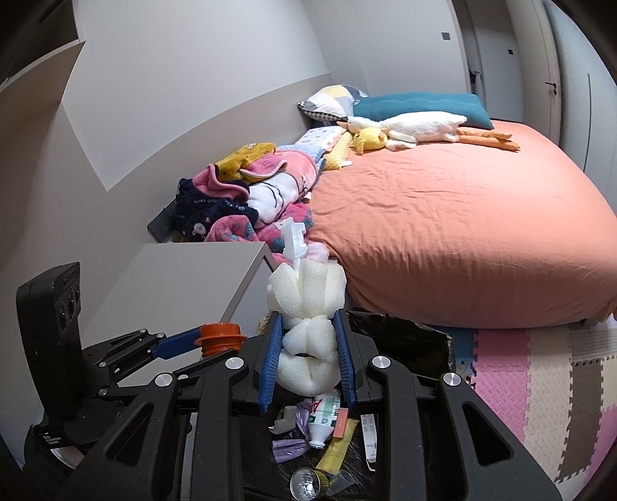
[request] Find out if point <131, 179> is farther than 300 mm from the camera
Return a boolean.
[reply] True
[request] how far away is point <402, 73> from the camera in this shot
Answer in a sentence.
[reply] It's about 1789 mm away.
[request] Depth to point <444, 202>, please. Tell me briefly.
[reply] Around 774 mm.
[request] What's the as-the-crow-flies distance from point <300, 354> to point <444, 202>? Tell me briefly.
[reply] Estimated: 882 mm.
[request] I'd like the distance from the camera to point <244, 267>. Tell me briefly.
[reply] Estimated at 388 mm.
